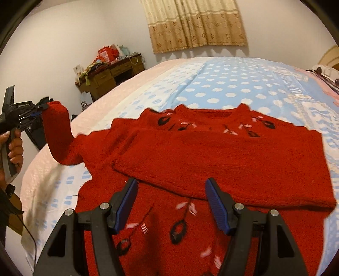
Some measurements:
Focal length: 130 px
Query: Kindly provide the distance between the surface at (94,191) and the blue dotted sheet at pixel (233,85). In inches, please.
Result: That's roughly 18.6 inches.
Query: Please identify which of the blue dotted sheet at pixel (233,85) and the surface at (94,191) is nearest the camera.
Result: The surface at (94,191).
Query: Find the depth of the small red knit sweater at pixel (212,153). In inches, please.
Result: Depth: 7.1 inches.
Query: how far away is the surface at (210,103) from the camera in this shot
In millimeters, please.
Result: About 306 millimeters.
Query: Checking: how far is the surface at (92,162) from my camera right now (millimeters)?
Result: Its depth is about 233 millimeters.
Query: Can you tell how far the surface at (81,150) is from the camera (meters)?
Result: Roughly 0.260 meters from the viewpoint.
